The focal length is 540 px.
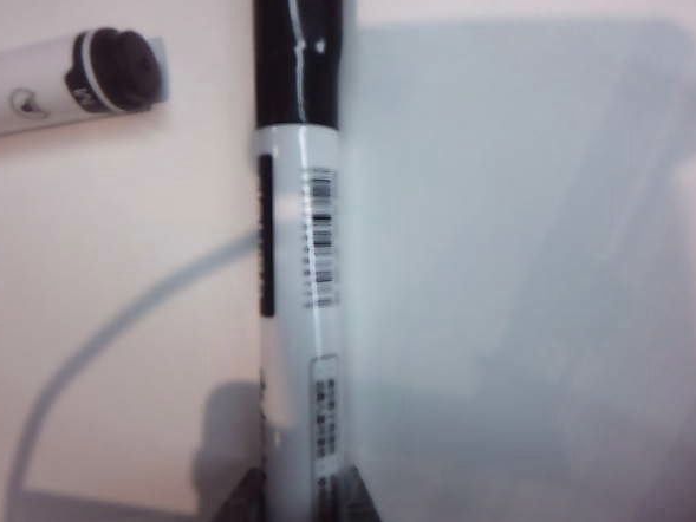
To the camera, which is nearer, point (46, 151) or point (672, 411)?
point (672, 411)

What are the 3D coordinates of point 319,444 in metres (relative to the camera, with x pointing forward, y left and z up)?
(0.087, 0.005, -0.030)

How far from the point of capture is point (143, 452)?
0.369 feet

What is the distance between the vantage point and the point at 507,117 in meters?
0.09

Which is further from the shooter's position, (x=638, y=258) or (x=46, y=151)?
(x=46, y=151)

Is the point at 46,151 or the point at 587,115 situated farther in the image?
the point at 46,151

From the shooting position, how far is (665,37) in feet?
0.29

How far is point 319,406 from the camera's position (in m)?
0.09

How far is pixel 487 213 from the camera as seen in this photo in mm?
95

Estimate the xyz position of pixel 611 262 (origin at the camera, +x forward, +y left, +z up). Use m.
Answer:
(0.091, -0.044, 0.000)

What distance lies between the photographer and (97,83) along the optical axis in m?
0.10

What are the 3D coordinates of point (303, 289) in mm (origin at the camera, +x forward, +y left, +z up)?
(86, 7, -5)

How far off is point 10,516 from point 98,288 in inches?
2.26

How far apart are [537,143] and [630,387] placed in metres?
0.04

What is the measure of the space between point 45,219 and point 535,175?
0.325 ft

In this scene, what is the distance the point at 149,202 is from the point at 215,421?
1.81 inches

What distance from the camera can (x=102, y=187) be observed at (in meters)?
0.11

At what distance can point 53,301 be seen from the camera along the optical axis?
4.54 inches

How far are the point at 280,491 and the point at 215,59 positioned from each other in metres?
0.08

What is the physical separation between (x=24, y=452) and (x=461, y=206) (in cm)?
10.8

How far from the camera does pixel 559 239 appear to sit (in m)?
0.09
